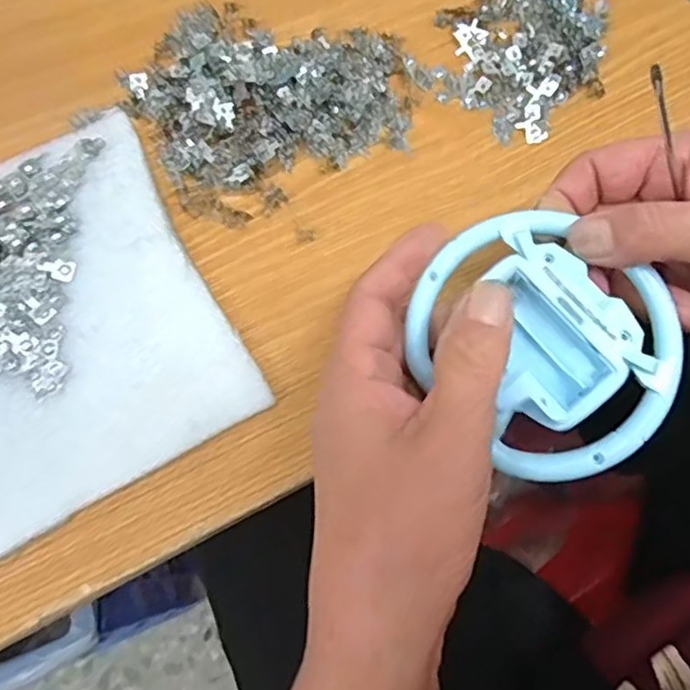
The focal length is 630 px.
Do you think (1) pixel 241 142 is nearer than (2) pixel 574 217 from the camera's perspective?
No

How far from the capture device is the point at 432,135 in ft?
1.12

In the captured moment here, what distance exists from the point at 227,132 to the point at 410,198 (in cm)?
10.7

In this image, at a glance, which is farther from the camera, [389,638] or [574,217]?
[574,217]

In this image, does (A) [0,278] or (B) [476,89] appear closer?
(A) [0,278]

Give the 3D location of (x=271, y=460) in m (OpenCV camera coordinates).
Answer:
(-0.032, 0.051, 0.294)

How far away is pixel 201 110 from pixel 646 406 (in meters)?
0.27

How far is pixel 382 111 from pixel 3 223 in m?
0.21

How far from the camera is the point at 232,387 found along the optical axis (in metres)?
0.30

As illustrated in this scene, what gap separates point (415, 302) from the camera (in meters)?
0.26

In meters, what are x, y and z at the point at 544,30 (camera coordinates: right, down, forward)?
(0.122, -0.191, 0.359)

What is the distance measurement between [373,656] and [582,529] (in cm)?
42.9

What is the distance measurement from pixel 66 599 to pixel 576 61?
37.7cm

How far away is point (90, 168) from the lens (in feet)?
1.09

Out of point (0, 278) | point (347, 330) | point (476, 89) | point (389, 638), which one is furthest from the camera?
point (476, 89)

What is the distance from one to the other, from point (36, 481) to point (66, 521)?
0.072ft

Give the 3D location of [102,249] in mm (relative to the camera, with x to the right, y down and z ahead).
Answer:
(-121, -49, 319)

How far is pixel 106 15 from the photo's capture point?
0.38m

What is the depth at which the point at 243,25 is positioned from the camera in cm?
36.7

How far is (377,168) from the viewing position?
33.5 centimetres

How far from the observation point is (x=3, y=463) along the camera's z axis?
0.29 metres

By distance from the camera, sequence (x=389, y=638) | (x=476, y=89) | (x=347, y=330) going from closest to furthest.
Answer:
(x=389, y=638) → (x=347, y=330) → (x=476, y=89)

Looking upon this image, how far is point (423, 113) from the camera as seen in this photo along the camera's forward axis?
13.62 inches
